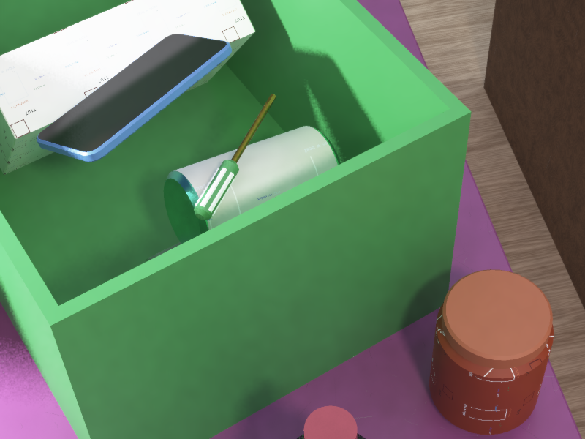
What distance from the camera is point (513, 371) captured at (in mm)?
773

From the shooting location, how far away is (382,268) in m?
0.820

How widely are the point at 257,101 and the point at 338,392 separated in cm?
31.4

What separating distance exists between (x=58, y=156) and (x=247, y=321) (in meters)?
0.337

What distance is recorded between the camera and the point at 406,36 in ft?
3.648

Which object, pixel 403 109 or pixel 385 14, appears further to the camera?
pixel 385 14

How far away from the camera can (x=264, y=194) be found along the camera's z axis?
2.704 ft

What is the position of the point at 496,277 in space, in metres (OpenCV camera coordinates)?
(0.142, 0.041, 0.801)

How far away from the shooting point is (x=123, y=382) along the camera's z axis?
2.401ft

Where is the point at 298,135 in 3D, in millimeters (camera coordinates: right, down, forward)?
(5, -62, 856)

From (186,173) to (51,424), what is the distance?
0.716 feet

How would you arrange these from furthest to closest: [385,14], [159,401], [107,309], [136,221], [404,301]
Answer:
[385,14]
[136,221]
[404,301]
[159,401]
[107,309]

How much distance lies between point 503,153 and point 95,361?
1375 millimetres

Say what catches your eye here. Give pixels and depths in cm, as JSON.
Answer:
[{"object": "jar", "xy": [491, 351], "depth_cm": 76.4}]

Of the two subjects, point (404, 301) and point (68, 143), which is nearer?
point (68, 143)

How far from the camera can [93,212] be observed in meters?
0.983

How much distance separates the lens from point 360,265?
2.621ft

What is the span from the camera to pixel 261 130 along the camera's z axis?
1.036m
